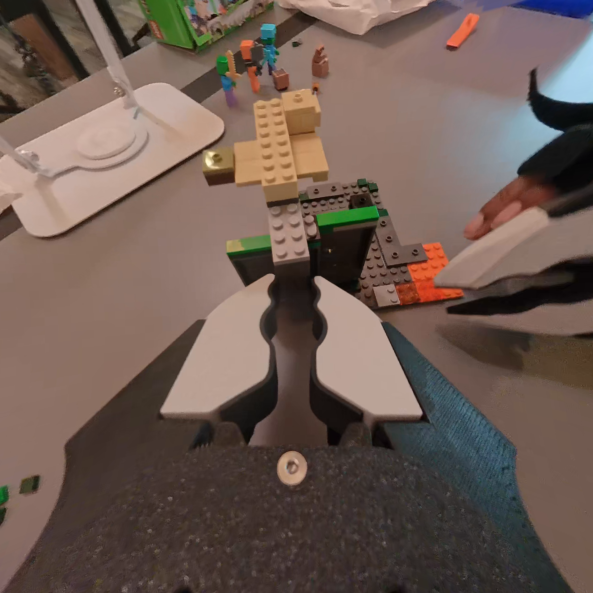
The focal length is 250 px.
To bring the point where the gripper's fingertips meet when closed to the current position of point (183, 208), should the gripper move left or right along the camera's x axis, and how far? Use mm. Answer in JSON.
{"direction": "left", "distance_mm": 108}

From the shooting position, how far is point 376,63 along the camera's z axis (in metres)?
0.327

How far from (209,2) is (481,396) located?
56.5cm

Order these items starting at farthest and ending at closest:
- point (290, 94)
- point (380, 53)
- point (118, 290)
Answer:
point (380, 53) → point (118, 290) → point (290, 94)

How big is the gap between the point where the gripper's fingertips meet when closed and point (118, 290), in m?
0.159

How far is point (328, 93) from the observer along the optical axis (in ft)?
1.003

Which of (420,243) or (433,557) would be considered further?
(420,243)

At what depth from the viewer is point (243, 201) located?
9.43 inches

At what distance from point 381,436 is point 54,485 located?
0.206 metres

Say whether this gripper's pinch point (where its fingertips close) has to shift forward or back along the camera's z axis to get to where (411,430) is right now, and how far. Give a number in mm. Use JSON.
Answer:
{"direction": "back", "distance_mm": 84}

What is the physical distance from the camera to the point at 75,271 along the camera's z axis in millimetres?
217

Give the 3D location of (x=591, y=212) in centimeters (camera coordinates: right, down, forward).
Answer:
(11.8, -3.3, 10.0)

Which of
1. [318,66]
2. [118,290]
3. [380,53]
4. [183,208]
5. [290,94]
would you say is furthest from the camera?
[380,53]

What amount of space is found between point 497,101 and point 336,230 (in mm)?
312

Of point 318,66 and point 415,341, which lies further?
point 318,66

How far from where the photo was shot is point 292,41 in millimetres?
368

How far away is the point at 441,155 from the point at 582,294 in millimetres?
190

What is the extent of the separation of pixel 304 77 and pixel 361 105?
0.314ft

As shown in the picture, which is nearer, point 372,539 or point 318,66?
point 372,539

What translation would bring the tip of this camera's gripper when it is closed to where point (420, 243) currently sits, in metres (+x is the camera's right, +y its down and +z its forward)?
(0.105, -0.035, 0.063)

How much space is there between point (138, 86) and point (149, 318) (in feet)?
1.156

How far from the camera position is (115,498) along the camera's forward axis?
44mm

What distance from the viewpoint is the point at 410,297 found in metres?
0.182

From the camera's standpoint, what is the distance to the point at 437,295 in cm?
18.2

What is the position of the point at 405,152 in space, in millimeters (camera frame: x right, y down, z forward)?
(111, -146, 253)

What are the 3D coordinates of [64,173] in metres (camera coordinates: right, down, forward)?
(-0.248, -0.131, 0.265)

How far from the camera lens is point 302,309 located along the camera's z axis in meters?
0.189
